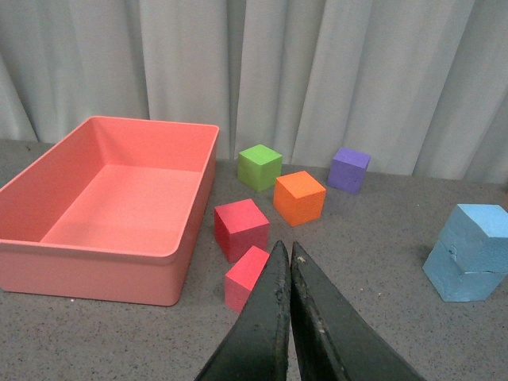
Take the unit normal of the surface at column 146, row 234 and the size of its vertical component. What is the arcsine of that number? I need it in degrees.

About 90°

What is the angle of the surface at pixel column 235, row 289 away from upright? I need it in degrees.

About 2°

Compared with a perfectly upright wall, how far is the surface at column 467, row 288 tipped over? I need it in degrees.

About 2°

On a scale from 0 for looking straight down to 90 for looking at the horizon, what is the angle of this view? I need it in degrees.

About 56°

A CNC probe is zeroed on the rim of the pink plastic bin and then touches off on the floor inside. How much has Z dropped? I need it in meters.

About 0.10 m

